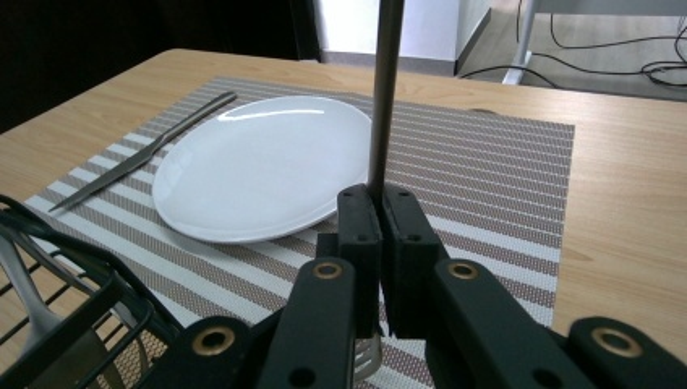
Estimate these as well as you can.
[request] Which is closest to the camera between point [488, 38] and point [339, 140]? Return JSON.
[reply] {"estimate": "point [339, 140]"}
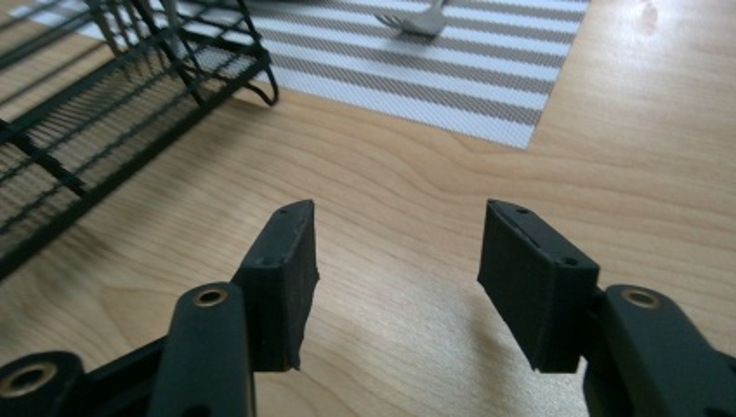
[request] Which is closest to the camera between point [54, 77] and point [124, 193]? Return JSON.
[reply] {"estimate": "point [124, 193]"}
